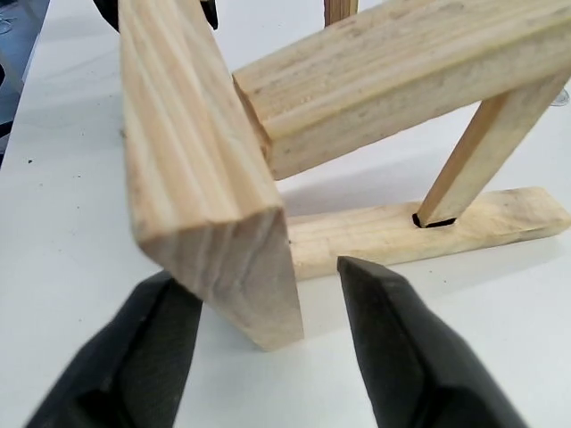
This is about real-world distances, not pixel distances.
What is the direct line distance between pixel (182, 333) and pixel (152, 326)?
I'd say 16 mm.
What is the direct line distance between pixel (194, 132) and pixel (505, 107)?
I'd say 115 mm.
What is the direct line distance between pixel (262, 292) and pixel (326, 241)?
I'd say 96 mm.
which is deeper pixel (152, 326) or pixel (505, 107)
It's pixel (505, 107).
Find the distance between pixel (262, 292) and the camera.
Maybe 80 mm.
